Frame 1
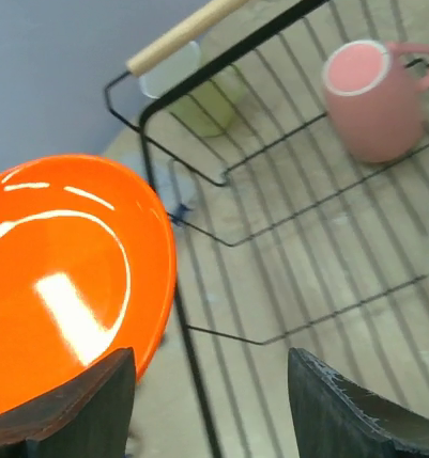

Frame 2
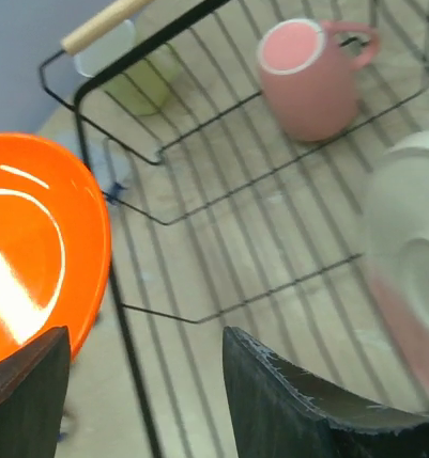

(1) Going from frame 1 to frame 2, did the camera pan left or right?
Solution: right
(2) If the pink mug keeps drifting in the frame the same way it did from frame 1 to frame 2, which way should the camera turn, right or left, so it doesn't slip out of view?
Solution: left
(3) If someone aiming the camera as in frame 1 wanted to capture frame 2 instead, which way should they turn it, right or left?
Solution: right
